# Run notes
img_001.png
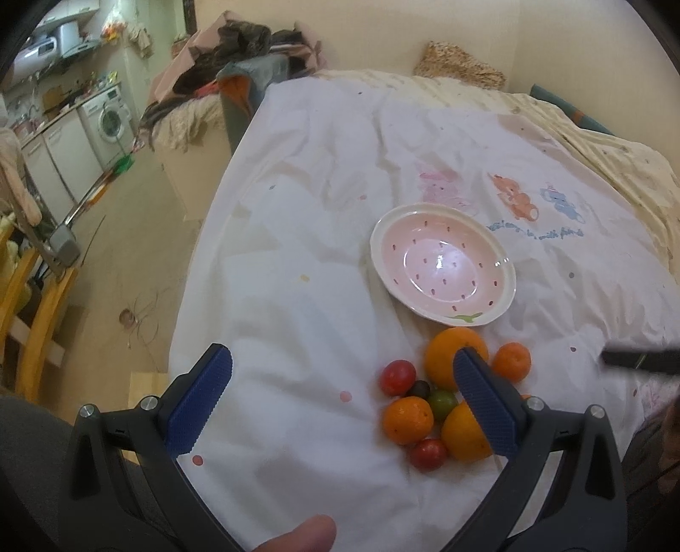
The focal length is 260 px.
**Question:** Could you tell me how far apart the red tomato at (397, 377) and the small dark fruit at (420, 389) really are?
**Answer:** about 3.0 cm

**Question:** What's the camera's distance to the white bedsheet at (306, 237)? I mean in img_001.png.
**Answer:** about 31.7 cm

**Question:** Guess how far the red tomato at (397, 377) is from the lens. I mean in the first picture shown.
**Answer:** about 21.0 cm

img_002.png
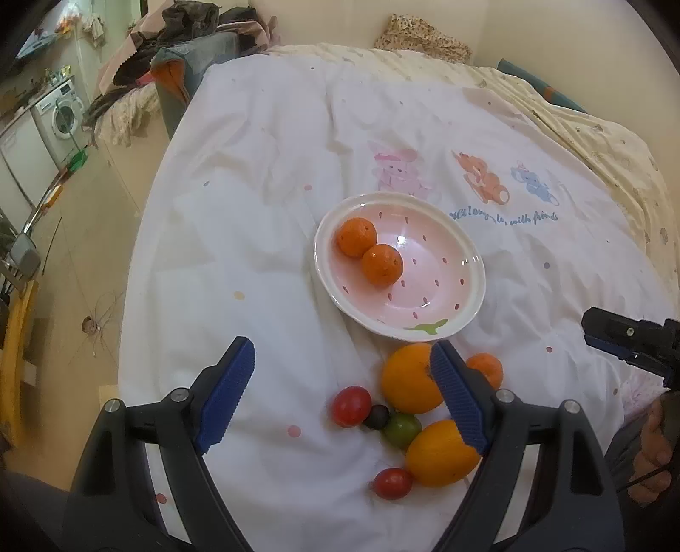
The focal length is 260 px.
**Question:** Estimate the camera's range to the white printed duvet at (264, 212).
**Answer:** about 30.0 cm

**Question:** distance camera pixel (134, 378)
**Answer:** about 19.0 cm

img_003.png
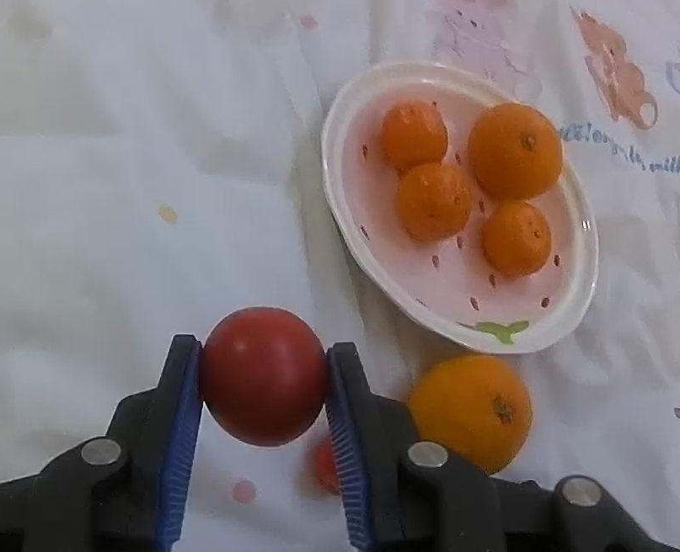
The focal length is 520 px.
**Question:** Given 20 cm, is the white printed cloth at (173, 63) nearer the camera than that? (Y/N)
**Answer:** N

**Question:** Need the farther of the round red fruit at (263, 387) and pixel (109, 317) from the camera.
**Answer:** pixel (109, 317)

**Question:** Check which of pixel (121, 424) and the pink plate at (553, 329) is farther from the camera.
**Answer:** the pink plate at (553, 329)

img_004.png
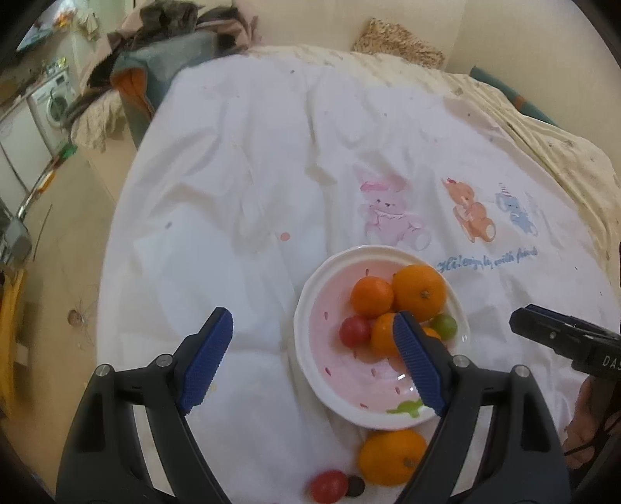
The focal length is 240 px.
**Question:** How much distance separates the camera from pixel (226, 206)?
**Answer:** about 27.5 cm

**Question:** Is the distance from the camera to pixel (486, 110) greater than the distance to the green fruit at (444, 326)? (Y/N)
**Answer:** Y

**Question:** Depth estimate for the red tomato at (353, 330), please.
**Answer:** about 21.2 cm

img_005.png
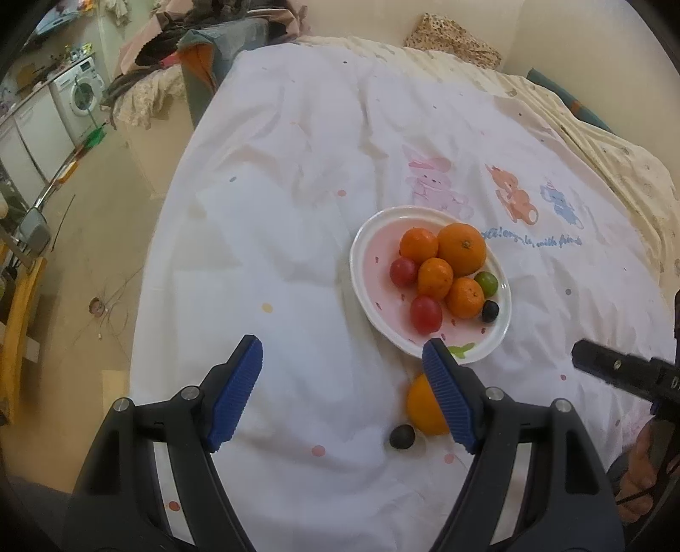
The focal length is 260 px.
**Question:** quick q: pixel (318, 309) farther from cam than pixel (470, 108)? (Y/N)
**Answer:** N

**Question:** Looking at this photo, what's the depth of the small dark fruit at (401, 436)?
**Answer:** about 18.6 cm

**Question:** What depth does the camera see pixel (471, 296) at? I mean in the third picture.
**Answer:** about 29.8 cm

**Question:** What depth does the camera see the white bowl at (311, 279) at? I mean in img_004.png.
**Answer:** about 23.2 cm

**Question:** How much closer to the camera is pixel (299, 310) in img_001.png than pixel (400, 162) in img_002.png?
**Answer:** 15.9 cm

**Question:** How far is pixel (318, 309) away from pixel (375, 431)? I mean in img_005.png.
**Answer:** about 12.1 cm

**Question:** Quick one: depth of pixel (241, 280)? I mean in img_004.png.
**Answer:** about 23.2 cm

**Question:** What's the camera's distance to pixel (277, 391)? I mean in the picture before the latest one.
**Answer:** about 17.9 cm

